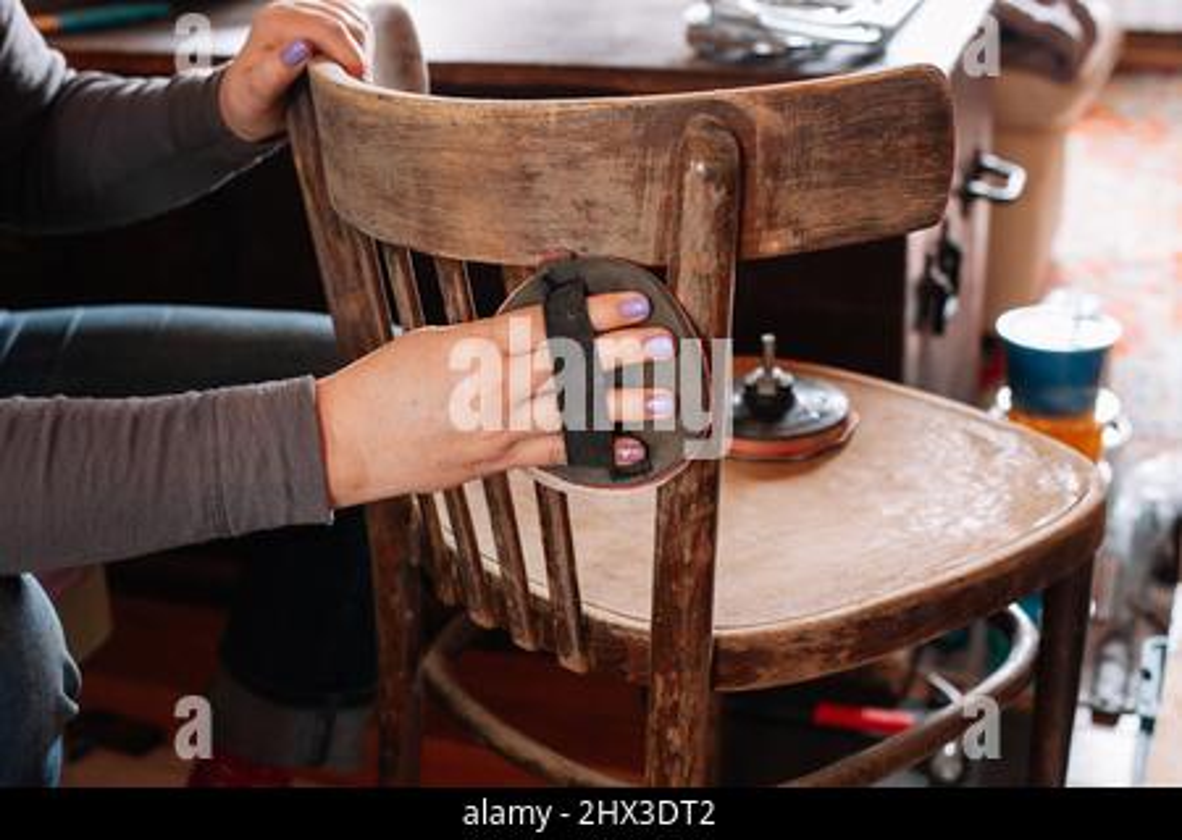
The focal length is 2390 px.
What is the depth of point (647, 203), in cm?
131.3
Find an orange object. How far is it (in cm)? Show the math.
Position in the image: (1067, 431)
Endpoints: (1009, 413), (1101, 442)
Size in the image = √((1101 − 1009)² + (442 − 413)²) = 96 px
Real size ≈ 8.7 cm
Depth = focal length × real size ÷ size in the image = 2390 × 8.7 ÷ 96 = 216.6 cm
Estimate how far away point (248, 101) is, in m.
1.644
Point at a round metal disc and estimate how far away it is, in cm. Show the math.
Position in the image: (799, 418)
Endpoints: (734, 426), (847, 402)
Size in the image = √((847 − 734)² + (426 − 402)²) = 116 px
Real size ≈ 8.4 cm
Depth = focal length × real size ÷ size in the image = 2390 × 8.4 ÷ 116 = 173.1 cm
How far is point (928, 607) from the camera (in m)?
1.543
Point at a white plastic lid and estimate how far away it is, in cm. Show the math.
Position in the image: (1059, 329)
Endpoints: (999, 326), (1120, 334)
Size in the image = √((1120 − 999)² + (334 − 326)²) = 121 px
Real size ≈ 11.0 cm
Depth = focal length × real size ÷ size in the image = 2390 × 11.0 ÷ 121 = 217.3 cm
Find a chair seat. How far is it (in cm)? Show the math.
Position in the image: (841, 539)
Endpoints: (489, 570), (1099, 492)
Size in the image = √((1099 − 489)² + (570 − 492)²) = 615 px
Real size ≈ 41.4 cm
Depth = focal length × real size ÷ size in the image = 2390 × 41.4 ÷ 615 = 160.9 cm
